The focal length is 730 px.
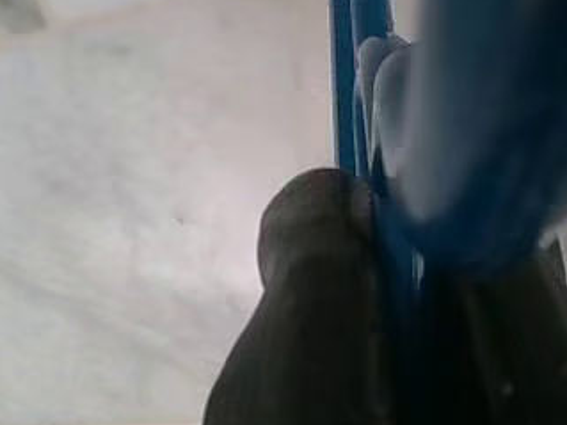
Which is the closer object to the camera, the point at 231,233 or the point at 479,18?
the point at 479,18

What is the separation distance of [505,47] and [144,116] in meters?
0.615

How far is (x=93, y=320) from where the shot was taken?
29.37 inches

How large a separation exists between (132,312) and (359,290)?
0.689 m

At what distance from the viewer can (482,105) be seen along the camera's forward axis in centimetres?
9.0

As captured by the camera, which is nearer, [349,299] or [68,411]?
[349,299]

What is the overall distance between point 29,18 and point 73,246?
0.220m

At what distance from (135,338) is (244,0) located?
34.9cm

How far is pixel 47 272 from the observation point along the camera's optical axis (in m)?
0.743

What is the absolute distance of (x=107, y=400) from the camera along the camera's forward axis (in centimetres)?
76.7

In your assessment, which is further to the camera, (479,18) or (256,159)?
(256,159)

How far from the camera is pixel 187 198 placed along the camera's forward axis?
69.4cm

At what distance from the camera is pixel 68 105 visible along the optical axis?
0.690 metres

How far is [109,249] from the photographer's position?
724mm

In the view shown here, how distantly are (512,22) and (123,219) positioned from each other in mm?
651

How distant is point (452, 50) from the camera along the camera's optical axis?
0.093 m

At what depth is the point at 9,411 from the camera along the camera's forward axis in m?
0.793

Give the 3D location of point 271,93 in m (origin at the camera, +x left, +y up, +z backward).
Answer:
(0.011, 0.108, -0.649)

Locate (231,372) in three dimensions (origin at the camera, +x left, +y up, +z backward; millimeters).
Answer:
(5, -14, -67)

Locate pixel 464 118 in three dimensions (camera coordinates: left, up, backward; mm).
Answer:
(-23, 12, -90)

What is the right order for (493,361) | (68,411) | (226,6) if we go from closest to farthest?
(493,361) → (226,6) → (68,411)

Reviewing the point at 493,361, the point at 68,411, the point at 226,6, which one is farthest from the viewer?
the point at 68,411
